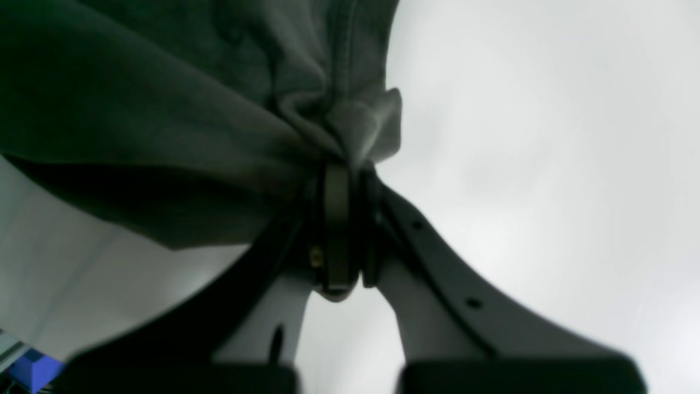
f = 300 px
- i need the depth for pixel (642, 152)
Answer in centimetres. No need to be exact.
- 19 centimetres, roughly.
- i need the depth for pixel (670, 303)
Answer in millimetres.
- It's about 213 millimetres away.
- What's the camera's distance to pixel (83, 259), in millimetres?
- Around 147 millimetres.
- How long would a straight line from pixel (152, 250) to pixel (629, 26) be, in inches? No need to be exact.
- Roughly 12 inches in a straight line.
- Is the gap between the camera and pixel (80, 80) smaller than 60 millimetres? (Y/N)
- N
